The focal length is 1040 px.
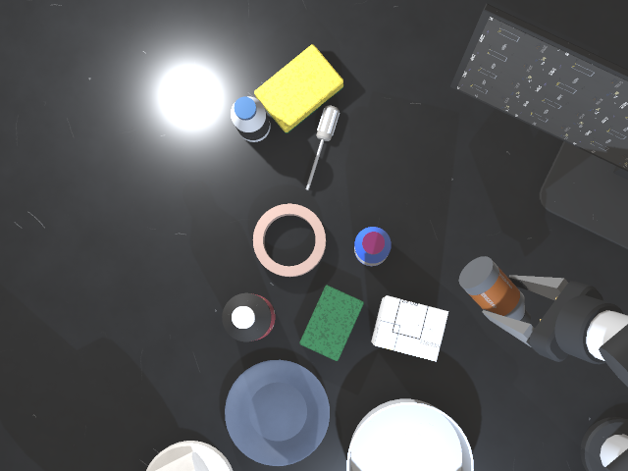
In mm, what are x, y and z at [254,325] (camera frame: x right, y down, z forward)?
(-79, 120, 1388)

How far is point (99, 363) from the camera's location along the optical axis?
151.4 cm

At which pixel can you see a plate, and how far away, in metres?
[277,412], 1.495 metres

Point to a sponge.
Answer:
[299, 88]

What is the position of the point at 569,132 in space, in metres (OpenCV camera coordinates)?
(0.336, -0.135, 1.365)

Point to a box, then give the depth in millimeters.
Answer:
[409, 328], 1308 millimeters

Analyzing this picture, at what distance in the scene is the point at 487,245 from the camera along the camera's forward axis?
4.944 ft

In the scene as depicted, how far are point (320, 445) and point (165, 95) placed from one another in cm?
56.2

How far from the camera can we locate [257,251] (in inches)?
58.82

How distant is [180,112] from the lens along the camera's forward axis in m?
1.539

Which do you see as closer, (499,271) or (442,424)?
(499,271)

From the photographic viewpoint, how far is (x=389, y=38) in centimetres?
153.6

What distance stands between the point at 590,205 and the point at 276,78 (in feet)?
1.601

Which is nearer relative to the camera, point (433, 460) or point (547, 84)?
point (547, 84)

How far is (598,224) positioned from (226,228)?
0.538m

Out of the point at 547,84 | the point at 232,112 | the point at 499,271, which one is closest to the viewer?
the point at 547,84

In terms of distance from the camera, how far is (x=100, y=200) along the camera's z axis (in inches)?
60.34

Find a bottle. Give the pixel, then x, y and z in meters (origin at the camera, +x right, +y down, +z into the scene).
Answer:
(372,246), at (0.078, 0.015, 1.384)

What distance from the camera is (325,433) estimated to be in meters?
1.473

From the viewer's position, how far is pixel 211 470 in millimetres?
1461

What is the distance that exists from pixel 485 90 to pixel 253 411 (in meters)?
0.559
